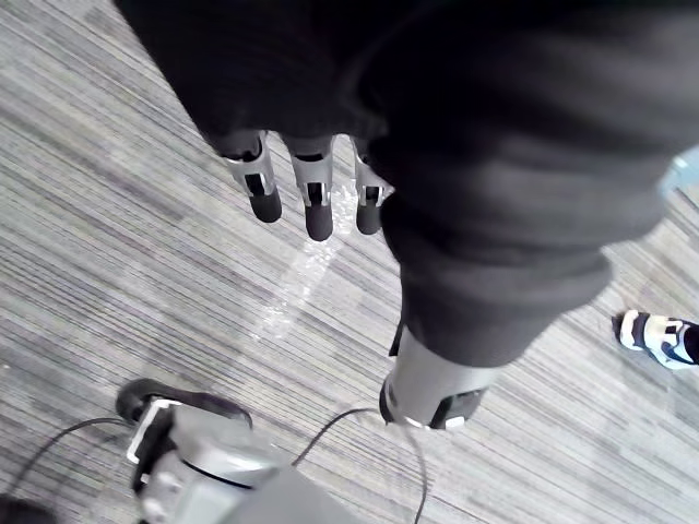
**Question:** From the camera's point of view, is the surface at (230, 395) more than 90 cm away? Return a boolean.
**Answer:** false

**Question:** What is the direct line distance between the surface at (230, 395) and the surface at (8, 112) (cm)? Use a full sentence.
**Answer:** The estimated distance from the surface at (8, 112) to the surface at (230, 395) is 51.4 cm.

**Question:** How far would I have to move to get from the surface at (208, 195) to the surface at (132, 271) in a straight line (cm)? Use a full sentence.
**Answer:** distance from the surface at (208, 195) to the surface at (132, 271) is roughly 15.5 cm

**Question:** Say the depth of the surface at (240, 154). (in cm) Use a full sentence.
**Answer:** Seen from the camera, the surface at (240, 154) lies at a depth of 12.8 cm.

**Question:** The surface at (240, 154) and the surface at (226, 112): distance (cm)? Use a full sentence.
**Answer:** The distance of the surface at (240, 154) from the surface at (226, 112) is about 4.1 cm.

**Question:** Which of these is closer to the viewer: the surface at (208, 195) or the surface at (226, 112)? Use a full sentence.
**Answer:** Of the surface at (208, 195) and the surface at (226, 112), the shallower in depth is the surface at (226, 112).

